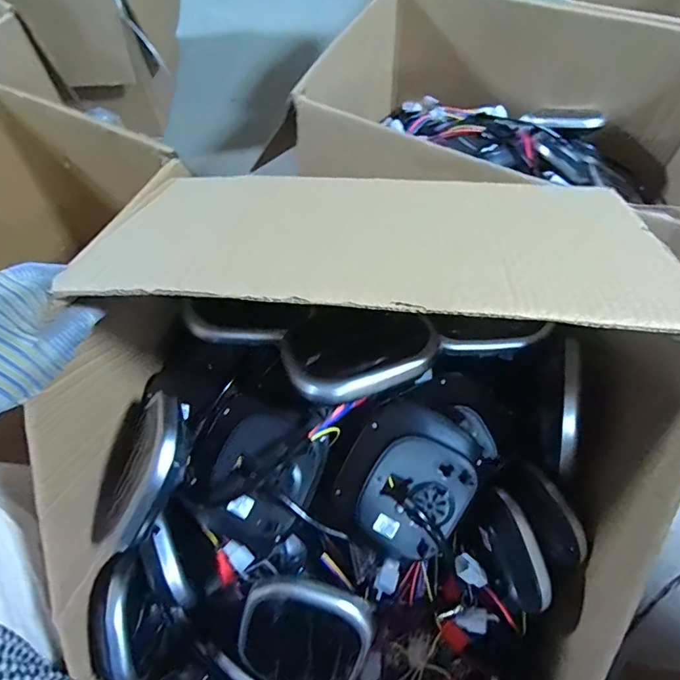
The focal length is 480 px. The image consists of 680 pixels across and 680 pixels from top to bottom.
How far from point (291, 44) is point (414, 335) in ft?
4.141

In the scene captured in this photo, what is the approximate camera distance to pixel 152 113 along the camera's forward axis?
134.5 cm

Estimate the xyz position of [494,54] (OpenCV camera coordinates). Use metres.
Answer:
(0.327, -0.602, 1.024)

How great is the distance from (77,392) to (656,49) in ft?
3.582

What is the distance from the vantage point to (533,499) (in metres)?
0.459

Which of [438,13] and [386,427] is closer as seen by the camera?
[386,427]

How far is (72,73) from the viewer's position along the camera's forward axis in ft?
3.816

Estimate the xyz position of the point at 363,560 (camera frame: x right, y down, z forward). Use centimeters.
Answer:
(2.3, 21.6, 47.1)

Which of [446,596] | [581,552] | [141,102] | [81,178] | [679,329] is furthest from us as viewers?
[141,102]

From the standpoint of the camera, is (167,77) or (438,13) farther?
(167,77)

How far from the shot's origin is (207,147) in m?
1.439

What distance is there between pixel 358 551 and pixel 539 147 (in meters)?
0.734

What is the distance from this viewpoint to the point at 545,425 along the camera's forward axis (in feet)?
1.395

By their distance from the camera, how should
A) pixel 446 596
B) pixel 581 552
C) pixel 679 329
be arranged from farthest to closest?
pixel 446 596, pixel 581 552, pixel 679 329

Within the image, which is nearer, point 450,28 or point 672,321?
point 672,321

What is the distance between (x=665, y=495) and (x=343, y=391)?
24.1 cm

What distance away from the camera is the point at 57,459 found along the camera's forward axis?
1.295ft

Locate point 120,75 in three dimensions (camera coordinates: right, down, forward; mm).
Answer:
(-558, -672, 1233)

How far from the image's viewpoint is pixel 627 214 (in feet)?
1.293

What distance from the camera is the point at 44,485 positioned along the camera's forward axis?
0.381m

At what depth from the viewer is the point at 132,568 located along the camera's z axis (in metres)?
0.483

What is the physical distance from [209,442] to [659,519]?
1.227ft

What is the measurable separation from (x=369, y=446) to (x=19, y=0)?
1.176 m
